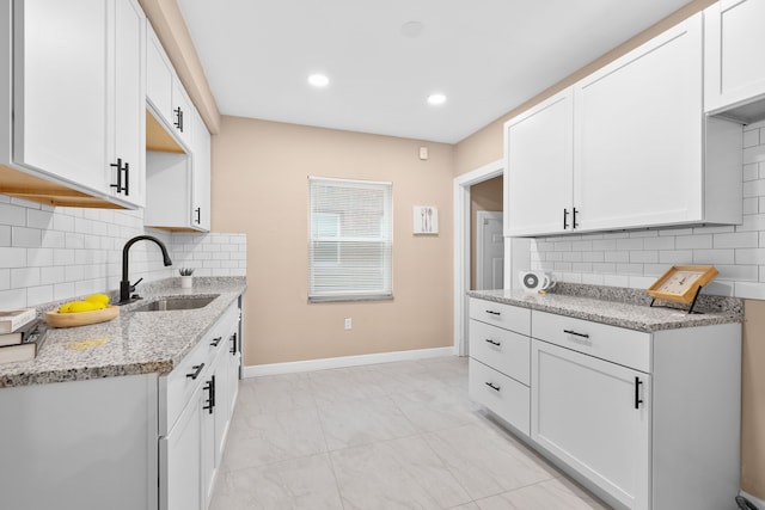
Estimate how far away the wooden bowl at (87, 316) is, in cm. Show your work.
Opposite edges: (45, 319), (119, 313)
Actual span ≈ 28.5 cm
Apparent span = √((119 - 45)² + (319 - 313)²) = 74 px
Focal length ≈ 350 px
Depth = focal length × actual span / apparent span = 350 × 28.5 / 74 = 134.8 cm
